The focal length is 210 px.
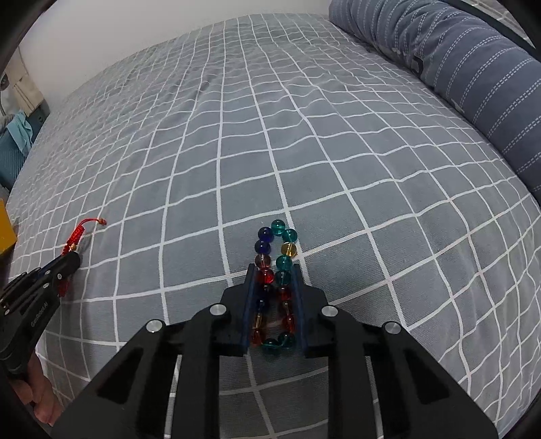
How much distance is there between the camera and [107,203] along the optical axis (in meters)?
0.175

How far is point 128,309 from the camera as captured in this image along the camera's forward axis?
11.4 cm

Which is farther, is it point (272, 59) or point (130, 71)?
point (130, 71)

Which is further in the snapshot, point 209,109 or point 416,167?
point 209,109

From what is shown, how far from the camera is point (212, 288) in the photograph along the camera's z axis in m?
0.124

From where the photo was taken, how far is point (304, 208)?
15.0 centimetres

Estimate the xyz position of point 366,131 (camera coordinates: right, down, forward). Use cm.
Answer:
(9.8, -9.6, 19.9)

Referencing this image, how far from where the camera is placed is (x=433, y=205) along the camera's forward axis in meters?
0.140

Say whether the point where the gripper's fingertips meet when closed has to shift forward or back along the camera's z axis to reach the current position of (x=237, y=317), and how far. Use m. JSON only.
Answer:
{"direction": "back", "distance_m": 0.059}

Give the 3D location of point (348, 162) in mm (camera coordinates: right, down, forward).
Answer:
(64, -51, 173)

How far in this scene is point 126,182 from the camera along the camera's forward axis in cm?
18.8

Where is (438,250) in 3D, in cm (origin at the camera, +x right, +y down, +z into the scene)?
(12.2, 2.3, 12.1)

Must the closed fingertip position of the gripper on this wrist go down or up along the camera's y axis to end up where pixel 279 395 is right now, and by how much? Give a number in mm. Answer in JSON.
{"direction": "down", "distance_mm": 63}

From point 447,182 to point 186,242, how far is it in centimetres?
23.8

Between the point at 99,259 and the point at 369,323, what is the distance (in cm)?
22.1

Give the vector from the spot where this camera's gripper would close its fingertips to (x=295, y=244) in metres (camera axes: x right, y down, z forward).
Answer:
(0.012, -0.021, 0.006)

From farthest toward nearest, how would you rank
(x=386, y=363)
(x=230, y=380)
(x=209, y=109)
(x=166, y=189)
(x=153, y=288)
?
1. (x=209, y=109)
2. (x=166, y=189)
3. (x=153, y=288)
4. (x=230, y=380)
5. (x=386, y=363)

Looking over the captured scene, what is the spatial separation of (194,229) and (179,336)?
97 mm

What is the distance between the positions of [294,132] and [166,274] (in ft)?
0.582

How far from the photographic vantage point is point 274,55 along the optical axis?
370 mm

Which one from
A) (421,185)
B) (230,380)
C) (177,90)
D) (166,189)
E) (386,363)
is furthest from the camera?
(177,90)

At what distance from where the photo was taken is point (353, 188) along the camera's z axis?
6.16 inches

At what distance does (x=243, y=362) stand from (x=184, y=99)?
1.204ft

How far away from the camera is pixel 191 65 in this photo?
0.398 m

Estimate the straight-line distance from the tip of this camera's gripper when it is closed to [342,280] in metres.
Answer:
0.041

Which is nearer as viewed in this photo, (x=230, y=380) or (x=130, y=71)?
(x=230, y=380)

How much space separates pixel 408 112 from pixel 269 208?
255 mm
